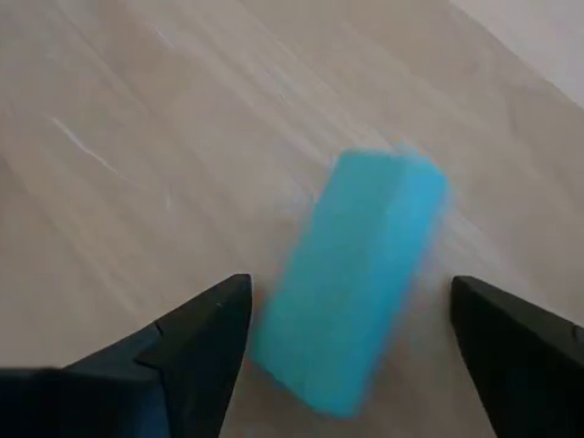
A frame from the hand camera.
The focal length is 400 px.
Operator: Estimate the distance between the fingertips and the light blue block at (352, 292). Use inches. Reply in plain English.
Robot: Distance from the fingertips to the light blue block at (352, 292): 0.6 inches.
